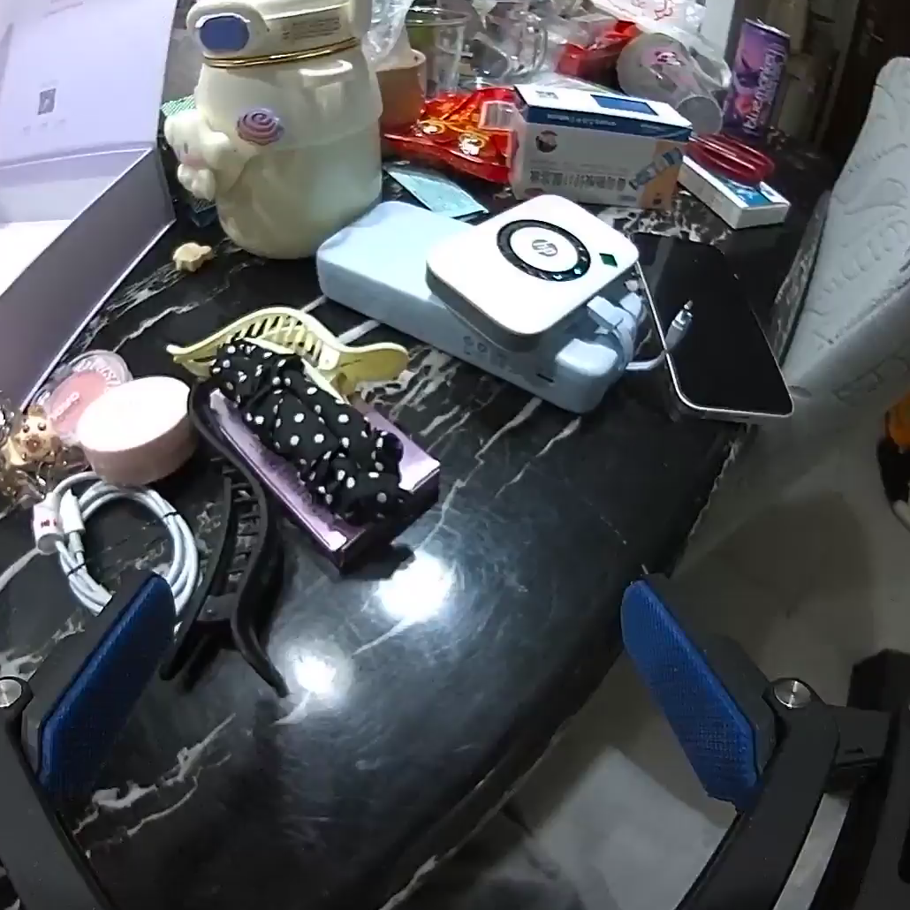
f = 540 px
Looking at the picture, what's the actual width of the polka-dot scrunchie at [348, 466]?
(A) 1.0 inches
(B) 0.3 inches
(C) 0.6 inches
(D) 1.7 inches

(A)

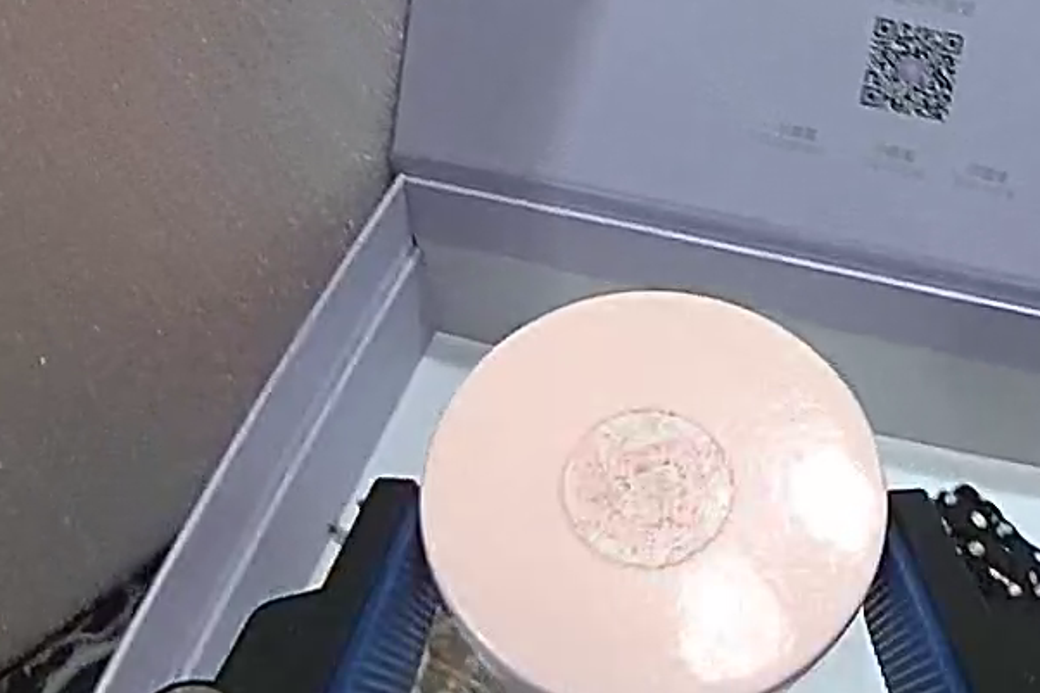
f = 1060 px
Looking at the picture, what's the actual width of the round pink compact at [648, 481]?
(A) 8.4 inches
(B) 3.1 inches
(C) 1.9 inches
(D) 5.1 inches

(C)

